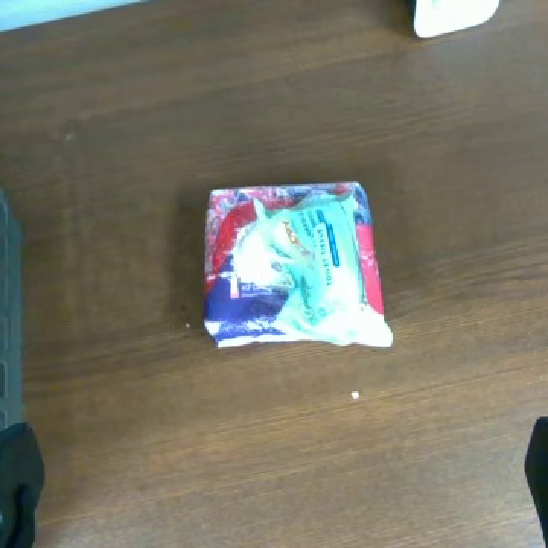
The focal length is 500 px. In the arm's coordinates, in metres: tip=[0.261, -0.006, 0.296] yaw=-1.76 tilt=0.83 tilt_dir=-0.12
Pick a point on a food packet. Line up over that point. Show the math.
Food packet: at (291, 264)
Where the gripper would land: (315, 465)
Error right in the image ≈ -0.015 m
Error up in the image ≈ 0.137 m
Image right, in the arm's axes = (cos(yaw), sin(yaw)) = (cos(-1.76), sin(-1.76)) = (-0.188, -0.982)
Image up, in the arm's axes = (-sin(yaw), cos(yaw)) = (0.982, -0.188)
Move = error right * image right + error up * image up = -0.015 * (-0.188, -0.982) + 0.137 * (0.982, -0.188) = (0.137, -0.011) m
Goal = tip + move = (0.261, -0.006) + (0.137, -0.011) = (0.398, -0.017) m
Distance to move = sqrt(0.137^2 + (-0.011)^2) = 0.137 m
Lined up before the move (within 0.02 m)? 0.137 >= 0.02, so no
